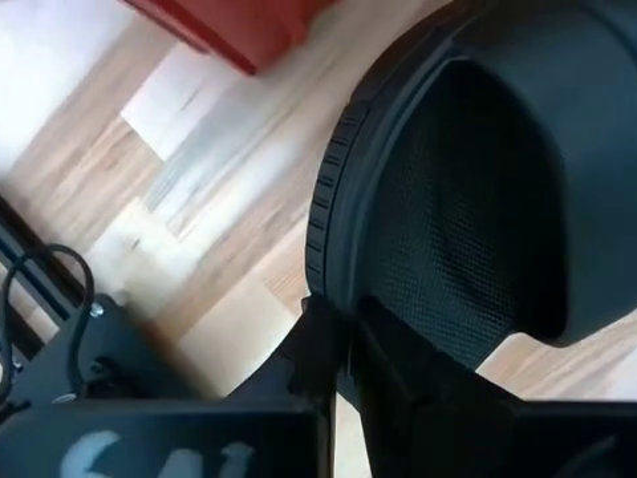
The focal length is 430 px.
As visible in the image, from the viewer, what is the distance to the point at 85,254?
11.86 inches

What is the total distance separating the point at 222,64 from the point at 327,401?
25.6 centimetres

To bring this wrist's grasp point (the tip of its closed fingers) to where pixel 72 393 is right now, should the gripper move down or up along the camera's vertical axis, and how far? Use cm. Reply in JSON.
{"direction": "down", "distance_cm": 7.8}

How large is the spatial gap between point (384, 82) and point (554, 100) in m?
0.040

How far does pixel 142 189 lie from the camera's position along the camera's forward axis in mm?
289

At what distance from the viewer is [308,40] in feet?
0.855

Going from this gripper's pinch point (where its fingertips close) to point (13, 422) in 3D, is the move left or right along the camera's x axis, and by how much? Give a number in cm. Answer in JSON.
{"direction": "left", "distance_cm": 3.3}

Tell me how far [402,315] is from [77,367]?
0.825 ft

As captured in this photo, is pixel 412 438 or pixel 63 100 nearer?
pixel 412 438

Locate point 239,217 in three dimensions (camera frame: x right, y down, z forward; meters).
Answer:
(-0.052, -0.014, 0.282)

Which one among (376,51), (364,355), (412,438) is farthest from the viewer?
(376,51)

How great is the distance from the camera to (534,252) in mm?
140

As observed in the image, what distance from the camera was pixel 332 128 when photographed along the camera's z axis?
10.48 inches

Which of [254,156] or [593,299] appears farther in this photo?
[254,156]

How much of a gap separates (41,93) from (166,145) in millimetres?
98

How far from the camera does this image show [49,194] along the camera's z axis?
0.980 ft

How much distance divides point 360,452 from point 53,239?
0.859 feet

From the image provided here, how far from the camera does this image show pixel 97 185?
0.961 ft

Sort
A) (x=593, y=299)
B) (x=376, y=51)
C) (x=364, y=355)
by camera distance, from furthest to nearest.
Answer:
(x=376, y=51) → (x=593, y=299) → (x=364, y=355)

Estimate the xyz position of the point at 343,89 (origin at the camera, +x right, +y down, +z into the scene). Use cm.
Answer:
(1.5, -9.1, 26.2)

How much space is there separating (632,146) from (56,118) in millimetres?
323

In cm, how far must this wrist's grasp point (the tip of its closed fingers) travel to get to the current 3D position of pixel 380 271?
1.7

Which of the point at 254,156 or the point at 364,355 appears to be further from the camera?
the point at 254,156

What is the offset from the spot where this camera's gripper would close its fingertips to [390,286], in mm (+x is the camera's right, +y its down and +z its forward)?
(13, -7, 13)

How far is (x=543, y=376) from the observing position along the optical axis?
0.264 metres

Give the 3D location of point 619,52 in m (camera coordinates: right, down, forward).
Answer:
(0.072, -0.044, 0.103)

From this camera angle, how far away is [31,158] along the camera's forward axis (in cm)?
29.7
